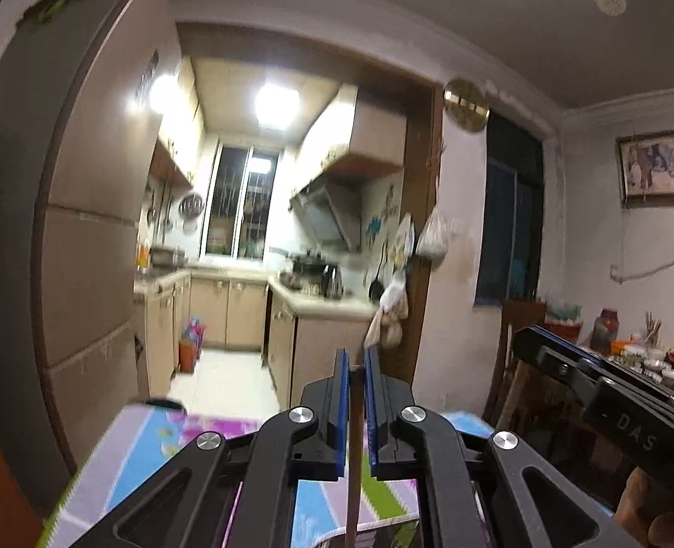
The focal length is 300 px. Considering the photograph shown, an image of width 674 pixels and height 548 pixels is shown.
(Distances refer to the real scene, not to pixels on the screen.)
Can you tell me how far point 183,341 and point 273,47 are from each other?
7.267 ft

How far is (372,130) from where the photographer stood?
1.61 metres

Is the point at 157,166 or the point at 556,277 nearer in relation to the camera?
the point at 556,277

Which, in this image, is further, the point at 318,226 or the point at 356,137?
the point at 318,226

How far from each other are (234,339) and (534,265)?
280.3cm

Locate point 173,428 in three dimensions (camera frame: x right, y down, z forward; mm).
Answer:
(-303, 279, 438)

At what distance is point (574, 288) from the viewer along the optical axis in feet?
5.73

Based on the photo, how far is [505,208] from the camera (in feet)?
5.71

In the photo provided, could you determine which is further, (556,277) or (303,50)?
(556,277)

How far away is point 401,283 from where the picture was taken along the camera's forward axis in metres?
1.52

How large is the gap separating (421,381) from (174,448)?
136.1 centimetres

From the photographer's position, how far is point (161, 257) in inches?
95.04

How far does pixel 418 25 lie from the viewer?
1277 millimetres

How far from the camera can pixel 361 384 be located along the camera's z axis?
0.365 ft

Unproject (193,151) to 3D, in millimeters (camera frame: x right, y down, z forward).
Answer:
(-1398, -1174, 2491)

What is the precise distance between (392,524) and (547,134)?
2.68 metres

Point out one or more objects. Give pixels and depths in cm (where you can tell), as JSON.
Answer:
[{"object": "wooden chair", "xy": [524, 313], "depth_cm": 168.5}, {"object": "brown chopstick", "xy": [353, 472]}, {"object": "bright flowered cloth", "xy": [160, 438], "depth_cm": 39.7}]

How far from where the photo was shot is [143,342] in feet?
4.27
